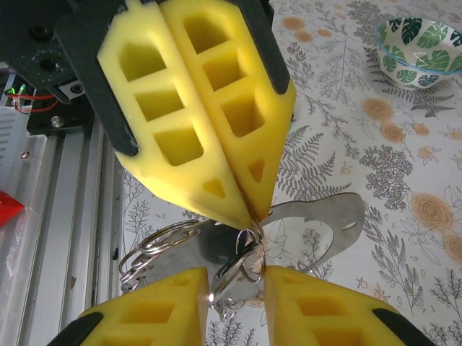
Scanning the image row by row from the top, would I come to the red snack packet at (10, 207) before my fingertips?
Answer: Yes.
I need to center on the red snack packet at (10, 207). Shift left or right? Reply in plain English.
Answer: Left.
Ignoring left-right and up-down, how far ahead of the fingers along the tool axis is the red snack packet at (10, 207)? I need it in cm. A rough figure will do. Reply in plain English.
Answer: Roughly 15 centimeters ahead of the tips.
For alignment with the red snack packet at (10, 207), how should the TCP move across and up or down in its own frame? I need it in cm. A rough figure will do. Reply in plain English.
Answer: It's 21 centimeters to the left and 7 centimeters down.
